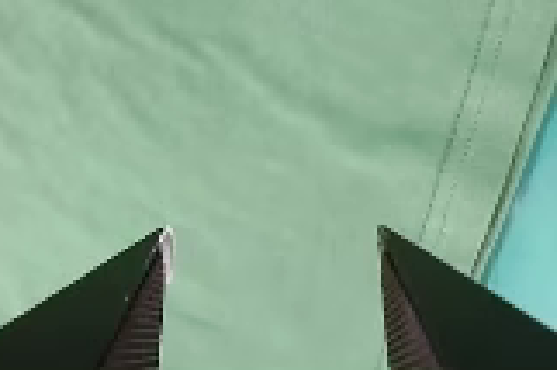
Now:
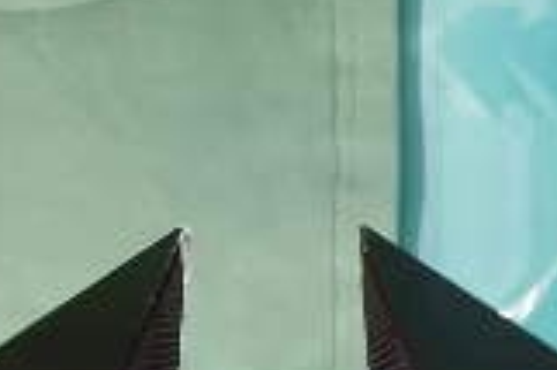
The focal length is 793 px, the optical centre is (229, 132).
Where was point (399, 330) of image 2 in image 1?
on the gripper
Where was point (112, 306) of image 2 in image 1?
on the gripper
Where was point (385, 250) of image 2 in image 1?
on the gripper
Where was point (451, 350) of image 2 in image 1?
on the gripper
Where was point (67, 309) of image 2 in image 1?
on the gripper
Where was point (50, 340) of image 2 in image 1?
on the gripper
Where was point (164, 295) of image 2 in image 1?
on the gripper
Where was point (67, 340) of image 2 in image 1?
on the gripper
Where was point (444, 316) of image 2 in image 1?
on the gripper
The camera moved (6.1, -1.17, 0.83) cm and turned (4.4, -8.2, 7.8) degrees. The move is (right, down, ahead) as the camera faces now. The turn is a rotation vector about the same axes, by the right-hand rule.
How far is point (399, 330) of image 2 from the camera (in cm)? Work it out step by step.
Same point in image 1: it moves with the camera, so can't triangulate
Depth ≈ 13.4 cm
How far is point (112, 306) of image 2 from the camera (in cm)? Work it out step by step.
Same point in image 1: it moves with the camera, so can't triangulate
Depth ≈ 12.7 cm
